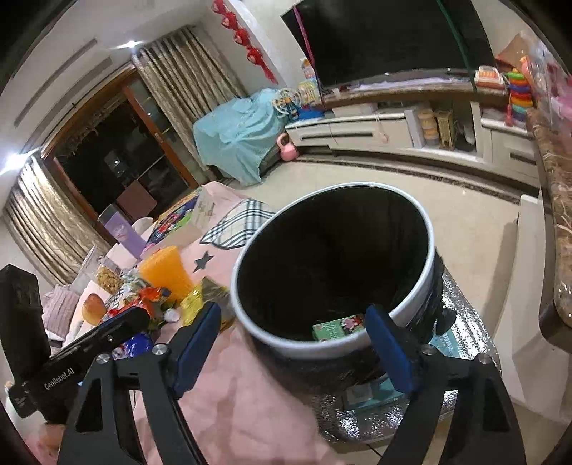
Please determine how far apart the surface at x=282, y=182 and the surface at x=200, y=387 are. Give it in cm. 162.1cm
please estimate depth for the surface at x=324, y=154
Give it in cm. 167.3cm
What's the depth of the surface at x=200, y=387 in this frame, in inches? 6.9in
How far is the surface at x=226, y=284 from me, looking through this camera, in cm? 27.3cm
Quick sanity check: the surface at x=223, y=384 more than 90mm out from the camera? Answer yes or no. yes
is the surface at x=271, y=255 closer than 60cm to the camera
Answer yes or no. yes
